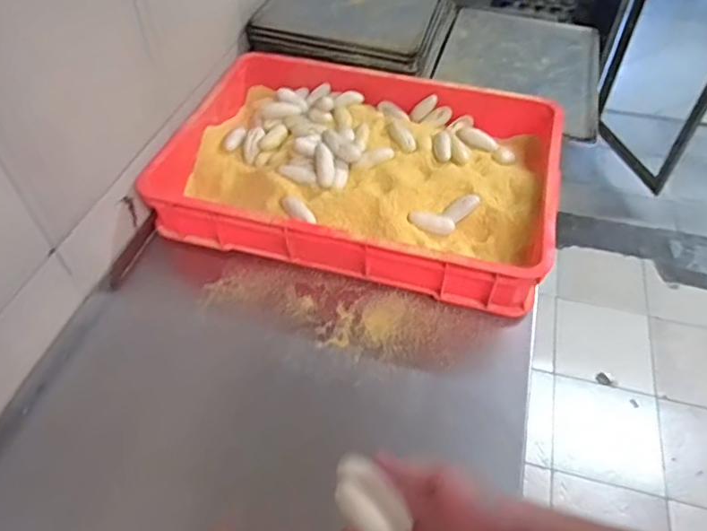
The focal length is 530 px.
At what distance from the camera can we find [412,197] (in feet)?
2.767

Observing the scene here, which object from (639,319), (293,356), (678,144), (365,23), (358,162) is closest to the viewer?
(293,356)

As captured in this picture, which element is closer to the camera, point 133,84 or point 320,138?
point 133,84

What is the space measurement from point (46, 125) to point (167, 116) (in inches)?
10.04

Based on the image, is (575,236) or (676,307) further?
(575,236)

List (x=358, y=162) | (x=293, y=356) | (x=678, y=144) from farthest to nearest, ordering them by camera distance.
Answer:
(x=678, y=144)
(x=358, y=162)
(x=293, y=356)

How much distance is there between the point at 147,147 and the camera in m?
0.839

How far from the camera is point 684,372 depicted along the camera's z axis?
164.9 centimetres

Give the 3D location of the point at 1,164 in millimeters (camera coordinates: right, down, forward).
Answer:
(-381, -109, 584)

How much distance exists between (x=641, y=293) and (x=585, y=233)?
1.179ft

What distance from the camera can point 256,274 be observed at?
0.810m

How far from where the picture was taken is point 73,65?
66.6 centimetres

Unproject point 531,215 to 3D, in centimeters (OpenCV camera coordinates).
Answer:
(26.6, -7.4, 79.0)

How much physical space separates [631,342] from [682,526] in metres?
0.602

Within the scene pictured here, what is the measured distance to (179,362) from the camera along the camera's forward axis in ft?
2.400

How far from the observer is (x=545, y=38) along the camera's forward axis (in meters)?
1.343

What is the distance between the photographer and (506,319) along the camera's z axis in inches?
29.93

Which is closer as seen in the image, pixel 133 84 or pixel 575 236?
pixel 133 84

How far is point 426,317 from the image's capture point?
0.763 m

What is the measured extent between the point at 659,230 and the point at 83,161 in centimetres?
215.3

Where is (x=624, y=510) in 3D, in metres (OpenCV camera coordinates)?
(0.712, 0.644, 1.390)

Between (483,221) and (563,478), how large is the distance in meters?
0.957

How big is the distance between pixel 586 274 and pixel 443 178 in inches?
48.20
